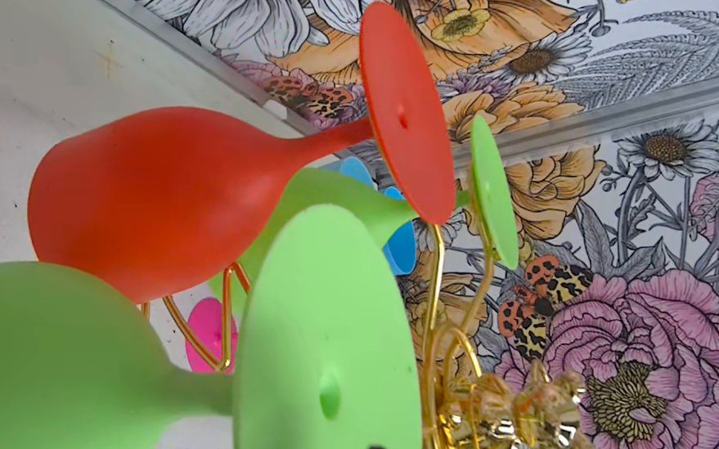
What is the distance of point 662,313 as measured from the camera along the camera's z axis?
839 millimetres

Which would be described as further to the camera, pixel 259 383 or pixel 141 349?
pixel 141 349

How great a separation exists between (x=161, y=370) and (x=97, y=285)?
39mm

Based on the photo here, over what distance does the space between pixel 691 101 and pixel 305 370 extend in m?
0.901

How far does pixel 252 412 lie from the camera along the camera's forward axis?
93mm

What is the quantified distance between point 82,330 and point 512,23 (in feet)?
2.032

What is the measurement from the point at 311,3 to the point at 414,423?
50.6cm

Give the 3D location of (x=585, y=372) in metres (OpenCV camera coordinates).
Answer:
(0.312, 0.193, 0.866)

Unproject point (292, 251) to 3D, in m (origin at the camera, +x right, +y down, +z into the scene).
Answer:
(-0.014, 0.005, 0.109)

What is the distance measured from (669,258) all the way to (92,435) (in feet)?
2.819

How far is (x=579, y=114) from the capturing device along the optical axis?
0.900 m

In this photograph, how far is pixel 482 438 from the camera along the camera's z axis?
0.215 m

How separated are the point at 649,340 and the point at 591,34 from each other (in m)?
0.403

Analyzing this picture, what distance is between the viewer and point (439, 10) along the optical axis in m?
0.615

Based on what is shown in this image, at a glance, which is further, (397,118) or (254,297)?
(397,118)

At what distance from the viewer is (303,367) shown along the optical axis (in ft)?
0.365

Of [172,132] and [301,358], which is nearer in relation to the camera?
[301,358]

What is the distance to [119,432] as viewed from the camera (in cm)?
14.0

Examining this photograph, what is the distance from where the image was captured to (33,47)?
393 mm

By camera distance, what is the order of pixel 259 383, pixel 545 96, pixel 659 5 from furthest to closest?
pixel 545 96 → pixel 659 5 → pixel 259 383

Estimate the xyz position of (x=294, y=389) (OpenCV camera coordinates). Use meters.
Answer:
(-0.013, 0.029, 0.107)

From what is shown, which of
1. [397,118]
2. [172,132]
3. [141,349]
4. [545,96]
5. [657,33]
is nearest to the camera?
[141,349]

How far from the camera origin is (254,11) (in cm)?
57.1
